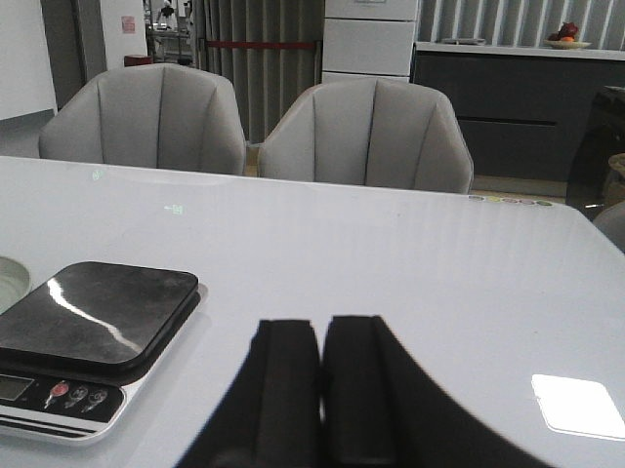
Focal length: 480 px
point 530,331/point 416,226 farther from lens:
Point 416,226.
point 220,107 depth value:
45 inches.
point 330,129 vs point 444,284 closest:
Point 444,284.
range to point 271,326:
4 inches.
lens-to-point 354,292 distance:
21 inches.
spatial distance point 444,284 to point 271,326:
18 inches.
